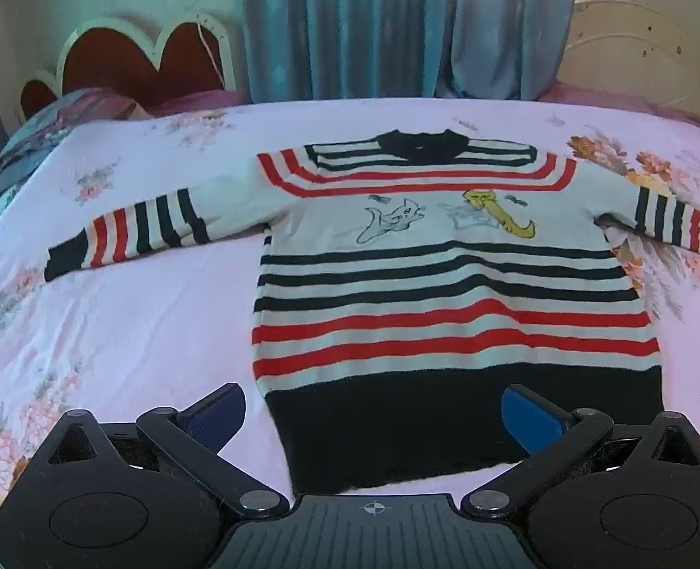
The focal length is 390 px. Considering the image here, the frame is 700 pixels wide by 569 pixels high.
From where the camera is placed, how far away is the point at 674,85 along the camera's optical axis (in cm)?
149.5

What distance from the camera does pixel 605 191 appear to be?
527 millimetres

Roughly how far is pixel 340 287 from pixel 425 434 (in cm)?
20.2

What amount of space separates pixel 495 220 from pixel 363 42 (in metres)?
1.483

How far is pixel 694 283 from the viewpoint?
372 millimetres

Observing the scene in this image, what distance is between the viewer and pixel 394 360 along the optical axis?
379 mm

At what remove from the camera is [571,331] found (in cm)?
36.3

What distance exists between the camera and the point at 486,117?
2.376 ft

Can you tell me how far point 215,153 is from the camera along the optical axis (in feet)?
2.228

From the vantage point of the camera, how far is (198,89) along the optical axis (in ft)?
5.559

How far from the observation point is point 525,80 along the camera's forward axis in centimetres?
153.0

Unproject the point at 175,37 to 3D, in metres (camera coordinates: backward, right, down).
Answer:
(-1.483, -0.869, -1.197)

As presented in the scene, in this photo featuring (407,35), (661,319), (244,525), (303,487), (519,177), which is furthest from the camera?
(407,35)

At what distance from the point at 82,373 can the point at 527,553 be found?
489mm

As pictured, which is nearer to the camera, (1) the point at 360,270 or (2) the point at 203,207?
(1) the point at 360,270

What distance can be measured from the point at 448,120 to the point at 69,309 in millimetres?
745

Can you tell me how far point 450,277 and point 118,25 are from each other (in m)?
2.057

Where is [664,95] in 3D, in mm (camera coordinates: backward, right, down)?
(-1559, 1868, -1163)

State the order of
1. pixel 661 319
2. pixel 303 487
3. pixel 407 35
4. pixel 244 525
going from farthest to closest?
pixel 407 35
pixel 661 319
pixel 303 487
pixel 244 525

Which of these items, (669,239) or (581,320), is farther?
(669,239)

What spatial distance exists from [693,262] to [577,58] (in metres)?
1.732

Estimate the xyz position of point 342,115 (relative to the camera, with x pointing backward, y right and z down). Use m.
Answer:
(-0.745, -0.019, -0.344)
